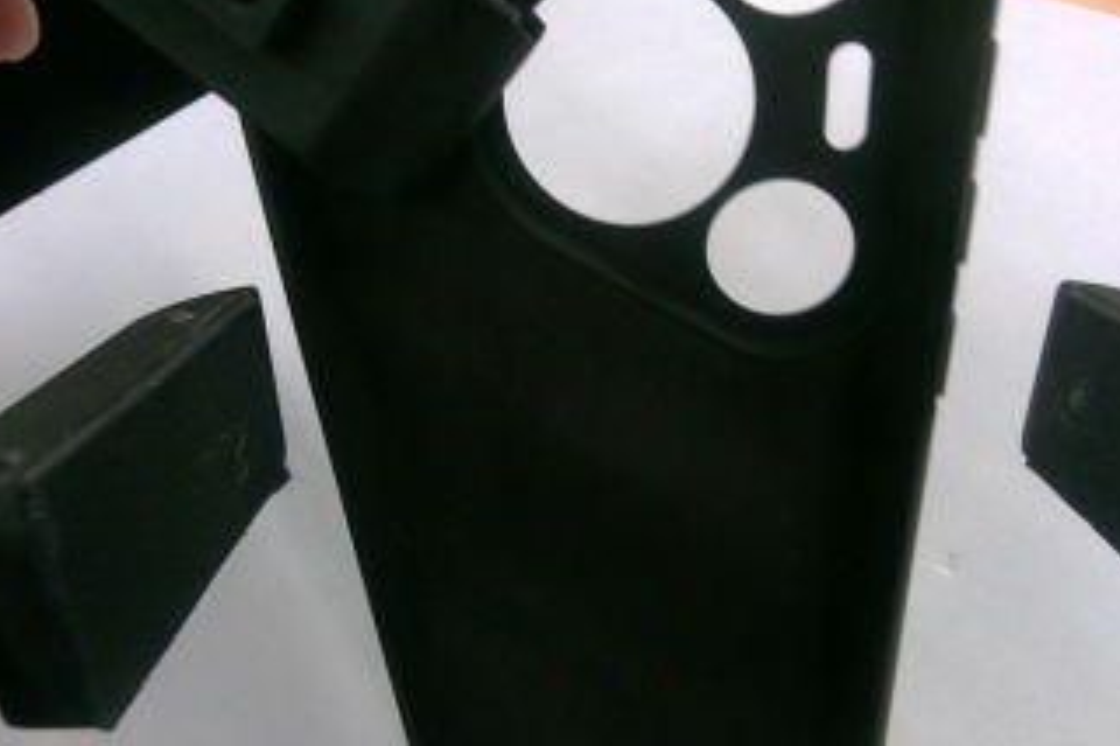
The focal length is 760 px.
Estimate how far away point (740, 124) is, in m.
0.318
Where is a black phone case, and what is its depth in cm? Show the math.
Pixel: (631, 457)
Opposite edges: (299, 325), (950, 325)
Size in the image = 950 - 299 = 651 px
Real size ≈ 6.9 cm
Depth = focal length * real size / size in the image = 760 * 6.9 / 651 = 8.1 cm
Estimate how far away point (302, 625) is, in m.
0.220
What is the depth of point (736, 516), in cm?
8.9
